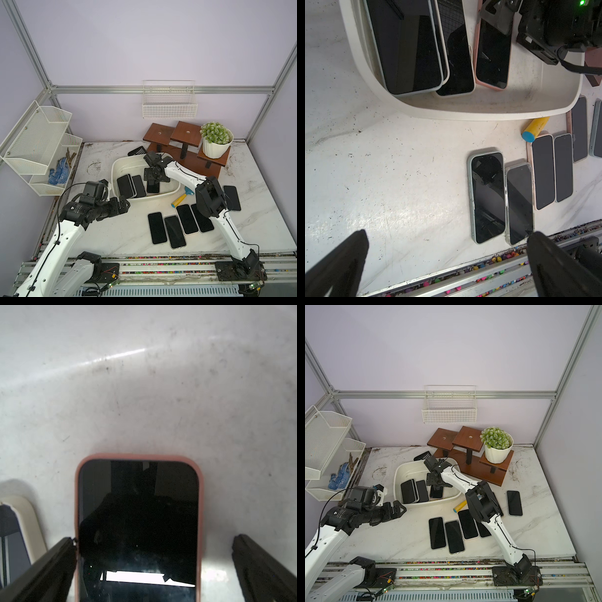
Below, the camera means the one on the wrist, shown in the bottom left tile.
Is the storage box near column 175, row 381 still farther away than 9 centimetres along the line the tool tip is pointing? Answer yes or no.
no
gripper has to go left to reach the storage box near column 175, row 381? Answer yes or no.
no
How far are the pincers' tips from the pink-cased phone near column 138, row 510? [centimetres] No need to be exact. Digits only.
2
